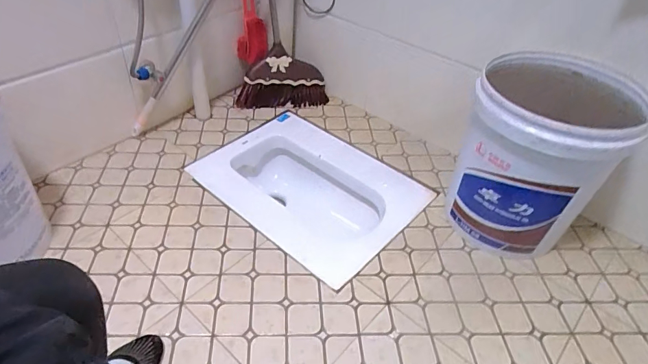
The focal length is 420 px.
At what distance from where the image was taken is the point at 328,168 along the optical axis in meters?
1.32

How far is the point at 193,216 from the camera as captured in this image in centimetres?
105.7

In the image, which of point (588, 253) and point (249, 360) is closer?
point (249, 360)

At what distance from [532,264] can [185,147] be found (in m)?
1.01

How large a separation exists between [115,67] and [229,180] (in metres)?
0.49

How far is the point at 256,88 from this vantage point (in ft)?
5.05

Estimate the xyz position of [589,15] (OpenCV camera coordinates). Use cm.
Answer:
(69.4, -43.8, 117.5)

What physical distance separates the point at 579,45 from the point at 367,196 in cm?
73.6

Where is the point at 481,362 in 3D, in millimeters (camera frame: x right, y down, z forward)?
(297, 346, 821)

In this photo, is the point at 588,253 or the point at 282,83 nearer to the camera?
the point at 588,253

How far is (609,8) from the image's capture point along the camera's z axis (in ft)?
3.76

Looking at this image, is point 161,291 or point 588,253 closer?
point 161,291

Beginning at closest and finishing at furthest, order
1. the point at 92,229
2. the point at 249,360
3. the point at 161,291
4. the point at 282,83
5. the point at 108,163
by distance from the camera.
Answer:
the point at 249,360, the point at 161,291, the point at 92,229, the point at 108,163, the point at 282,83

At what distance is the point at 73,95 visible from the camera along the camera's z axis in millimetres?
1212

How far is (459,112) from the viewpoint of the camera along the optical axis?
68.40 inches

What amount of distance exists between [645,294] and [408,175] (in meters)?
0.60

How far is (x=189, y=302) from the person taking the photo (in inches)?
33.80

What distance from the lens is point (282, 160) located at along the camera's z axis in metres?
1.40

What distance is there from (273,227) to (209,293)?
1.646 feet

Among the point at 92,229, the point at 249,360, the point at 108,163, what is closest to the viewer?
the point at 249,360

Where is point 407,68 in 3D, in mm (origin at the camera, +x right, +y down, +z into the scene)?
(313, -431, 1641)

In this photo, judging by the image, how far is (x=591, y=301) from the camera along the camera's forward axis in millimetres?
948

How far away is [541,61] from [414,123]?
90.8cm
